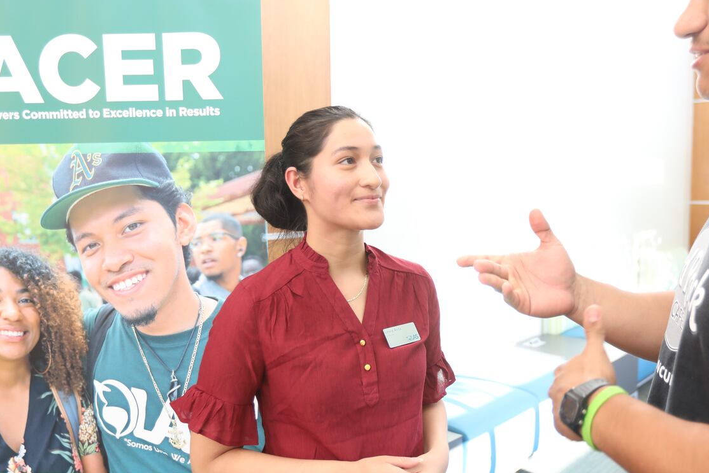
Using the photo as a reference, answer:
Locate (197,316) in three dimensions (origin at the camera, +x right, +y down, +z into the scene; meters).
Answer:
(-0.46, 0.24, 1.86)

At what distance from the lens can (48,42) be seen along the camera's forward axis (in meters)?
1.83

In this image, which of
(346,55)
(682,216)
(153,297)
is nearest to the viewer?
(153,297)

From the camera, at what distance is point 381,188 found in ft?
5.15

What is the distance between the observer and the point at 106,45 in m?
1.84

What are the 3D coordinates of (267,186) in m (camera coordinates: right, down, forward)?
(-0.23, -0.14, 1.73)

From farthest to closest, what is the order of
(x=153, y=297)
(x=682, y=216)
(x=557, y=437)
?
(x=682, y=216) → (x=557, y=437) → (x=153, y=297)

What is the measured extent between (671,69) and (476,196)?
12.7 ft

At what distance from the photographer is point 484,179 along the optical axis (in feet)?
13.4

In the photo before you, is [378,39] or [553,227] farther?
[553,227]

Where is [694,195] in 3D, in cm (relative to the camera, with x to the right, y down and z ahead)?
(405, -50, 713)

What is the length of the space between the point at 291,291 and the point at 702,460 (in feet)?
3.15

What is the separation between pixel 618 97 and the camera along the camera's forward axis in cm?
546

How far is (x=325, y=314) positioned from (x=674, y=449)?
873mm

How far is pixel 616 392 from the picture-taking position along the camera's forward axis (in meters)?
0.79

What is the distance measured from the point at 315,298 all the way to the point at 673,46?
6.54 metres

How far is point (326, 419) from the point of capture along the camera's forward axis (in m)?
1.40

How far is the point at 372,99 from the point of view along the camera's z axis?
11.0 ft

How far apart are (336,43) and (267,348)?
2140mm

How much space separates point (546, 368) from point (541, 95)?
198cm

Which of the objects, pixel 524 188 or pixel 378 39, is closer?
pixel 378 39

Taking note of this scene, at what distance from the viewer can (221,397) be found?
4.51 feet

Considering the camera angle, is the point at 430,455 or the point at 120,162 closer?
the point at 430,455
